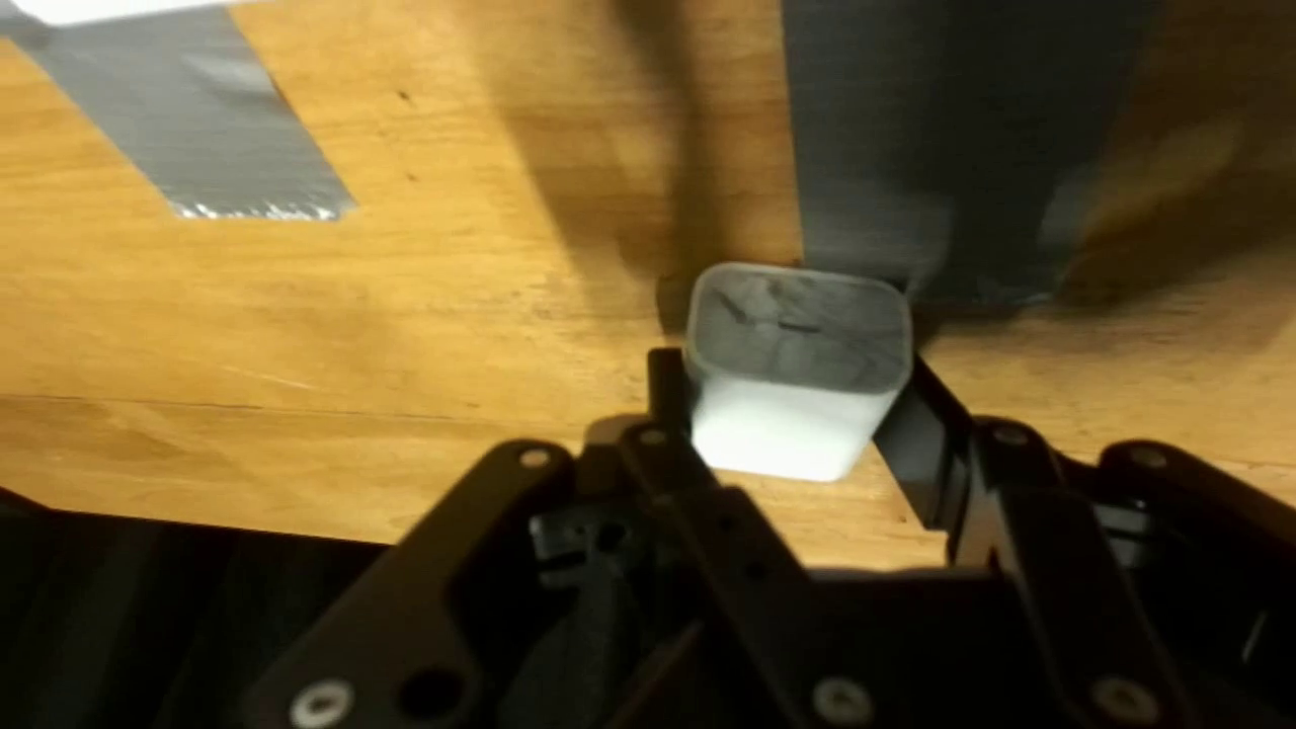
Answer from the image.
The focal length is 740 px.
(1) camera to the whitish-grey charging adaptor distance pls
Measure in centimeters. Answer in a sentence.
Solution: The whitish-grey charging adaptor lies at roughly 15.1 cm from the camera.
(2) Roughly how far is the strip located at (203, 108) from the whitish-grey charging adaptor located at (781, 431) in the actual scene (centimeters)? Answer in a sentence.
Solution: A string stretched from the strip to the whitish-grey charging adaptor would measure 12.7 cm.
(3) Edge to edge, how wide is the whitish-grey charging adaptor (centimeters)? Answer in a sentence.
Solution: The real-world width of the whitish-grey charging adaptor is close to 4.1 cm.
